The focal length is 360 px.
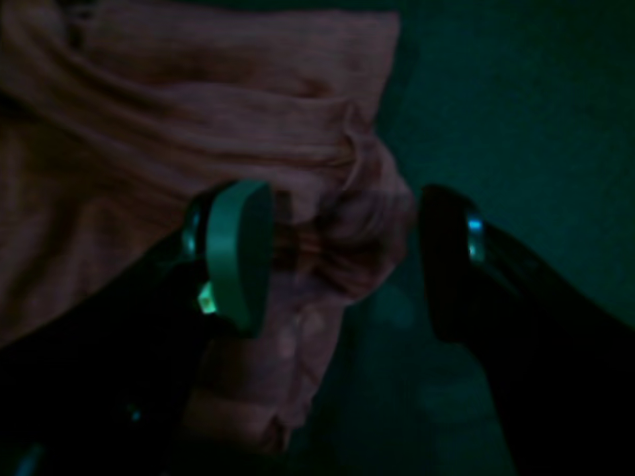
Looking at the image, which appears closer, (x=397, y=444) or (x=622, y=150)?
(x=622, y=150)

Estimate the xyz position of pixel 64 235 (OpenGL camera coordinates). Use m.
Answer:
(-0.124, 0.001, -0.187)

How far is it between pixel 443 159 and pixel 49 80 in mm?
168

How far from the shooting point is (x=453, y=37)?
0.151 m

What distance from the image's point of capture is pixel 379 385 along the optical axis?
0.195 m

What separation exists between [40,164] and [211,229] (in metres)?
0.147

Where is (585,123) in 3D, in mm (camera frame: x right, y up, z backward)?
(114, 49, -147)

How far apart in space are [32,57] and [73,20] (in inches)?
0.87

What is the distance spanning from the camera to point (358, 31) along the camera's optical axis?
0.145 meters

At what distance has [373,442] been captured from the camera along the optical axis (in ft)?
0.671

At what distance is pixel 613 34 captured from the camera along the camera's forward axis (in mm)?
138

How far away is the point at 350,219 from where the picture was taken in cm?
14.3

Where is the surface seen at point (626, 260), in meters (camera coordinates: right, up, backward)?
(0.141, -0.010, -0.155)

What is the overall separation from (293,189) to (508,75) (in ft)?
0.343

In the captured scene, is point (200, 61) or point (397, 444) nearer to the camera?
point (200, 61)

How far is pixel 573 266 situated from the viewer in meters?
0.160

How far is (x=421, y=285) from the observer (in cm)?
17.8

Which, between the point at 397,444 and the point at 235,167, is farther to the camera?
the point at 397,444

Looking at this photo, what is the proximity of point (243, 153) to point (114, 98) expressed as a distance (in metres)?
0.058

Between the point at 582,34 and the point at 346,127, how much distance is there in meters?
0.104

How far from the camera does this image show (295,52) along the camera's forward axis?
0.144 m
